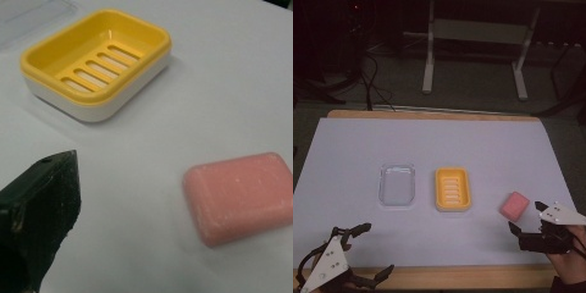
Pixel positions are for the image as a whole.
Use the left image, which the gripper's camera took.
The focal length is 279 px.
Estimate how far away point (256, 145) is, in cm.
25.2
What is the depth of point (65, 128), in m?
0.24
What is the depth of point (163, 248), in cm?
18.8
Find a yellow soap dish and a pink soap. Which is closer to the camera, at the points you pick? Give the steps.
Yellow soap dish: at (96, 61), depth ≈ 28.1 cm
Pink soap: at (243, 196), depth ≈ 18.6 cm
Depths: 18.6 < 28.1
Closer: pink soap
